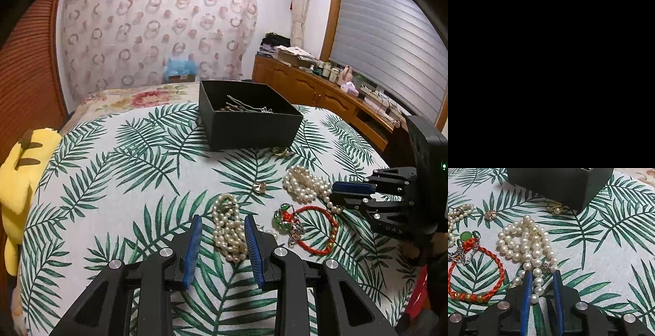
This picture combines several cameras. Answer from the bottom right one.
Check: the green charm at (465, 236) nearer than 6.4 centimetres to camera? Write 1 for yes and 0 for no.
0
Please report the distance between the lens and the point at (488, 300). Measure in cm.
11.8 centimetres.
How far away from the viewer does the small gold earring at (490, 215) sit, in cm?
17.3 centimetres.
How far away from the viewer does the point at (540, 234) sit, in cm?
14.8 centimetres.
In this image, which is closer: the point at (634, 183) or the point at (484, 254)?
The point at (484, 254).
